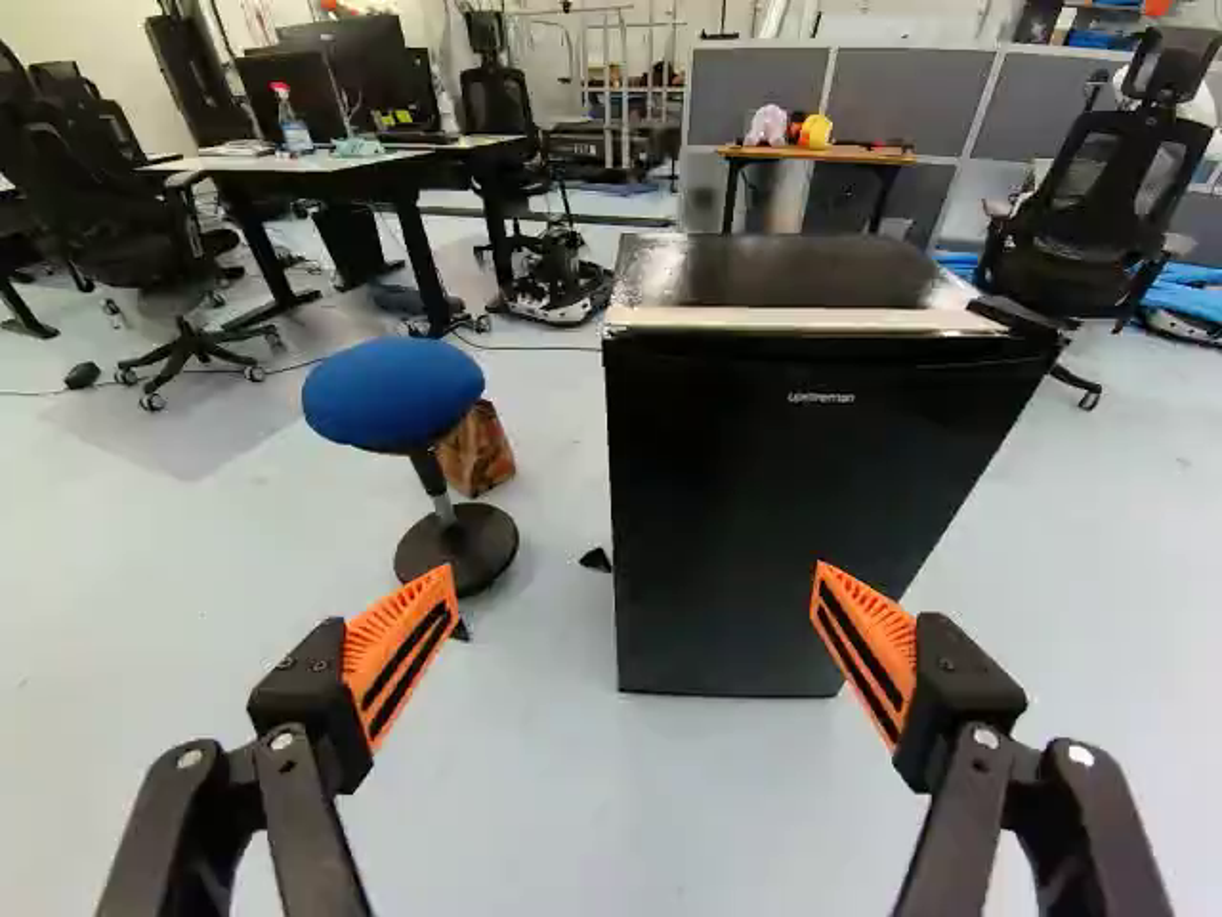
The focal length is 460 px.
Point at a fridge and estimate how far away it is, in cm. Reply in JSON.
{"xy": [783, 268], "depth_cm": 60.5}
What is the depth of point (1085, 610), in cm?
107.9
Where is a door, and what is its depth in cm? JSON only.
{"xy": [716, 507], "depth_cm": 58.9}
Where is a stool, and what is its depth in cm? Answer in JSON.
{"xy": [396, 392], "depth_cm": 76.9}
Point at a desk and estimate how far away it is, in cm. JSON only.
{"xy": [354, 169], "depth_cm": 136.5}
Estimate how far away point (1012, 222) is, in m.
1.632
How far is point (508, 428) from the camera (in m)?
1.666
